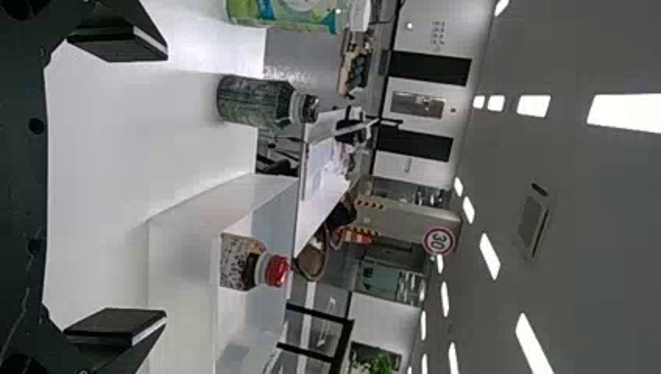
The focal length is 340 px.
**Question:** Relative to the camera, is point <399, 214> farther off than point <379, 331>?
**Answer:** no

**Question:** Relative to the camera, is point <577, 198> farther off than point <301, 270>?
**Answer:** yes

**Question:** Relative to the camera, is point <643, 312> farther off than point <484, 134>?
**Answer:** no

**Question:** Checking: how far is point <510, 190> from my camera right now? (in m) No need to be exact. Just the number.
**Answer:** 5.2

